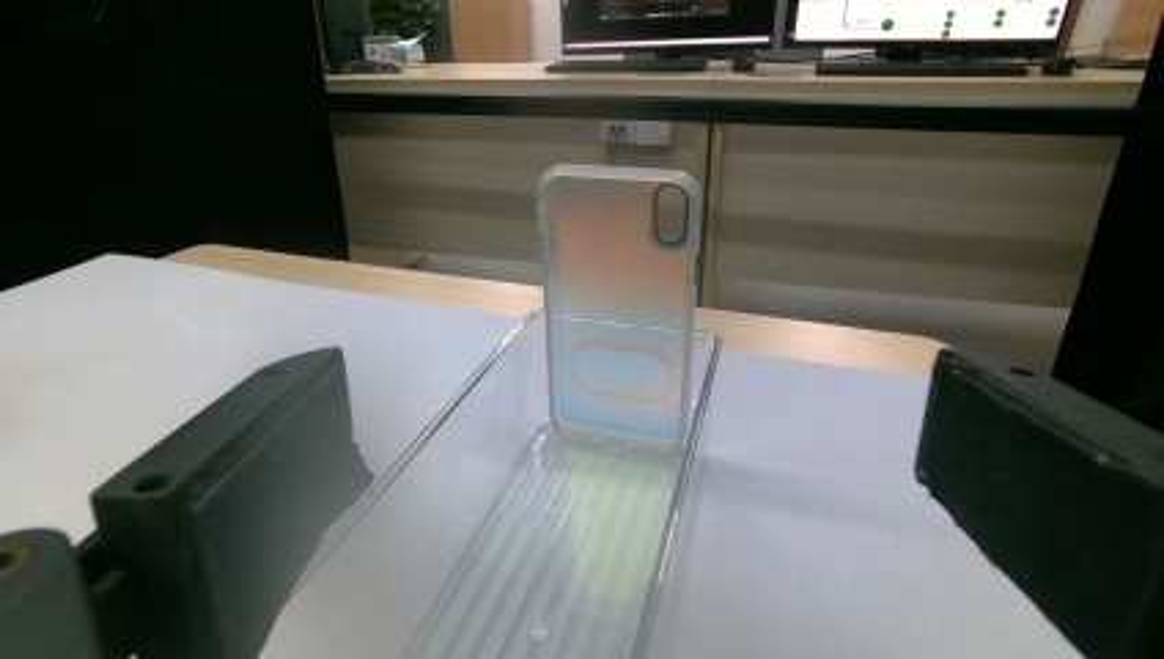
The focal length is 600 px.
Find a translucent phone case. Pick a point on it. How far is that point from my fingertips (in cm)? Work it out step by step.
Where the fingertips would meet: at (628, 374), depth ≈ 11.2 cm
Translucent phone case: at (619, 212), depth ≈ 26.7 cm
Ahead = object depth - fingertip depth = 26.7 - 11.2 = 15.5 cm
Right of the fingertips ≈ 0.9 cm
Down from the fingertips ≈ -6.1 cm
Distance = sqrt(ahead^2 + right^2 + down^2) = sqrt(15.5^2 + 0.9^2 + (-6.1)^2) = 16.7 cm
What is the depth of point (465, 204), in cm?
168.0
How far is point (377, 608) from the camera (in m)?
0.200
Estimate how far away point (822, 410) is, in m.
0.348
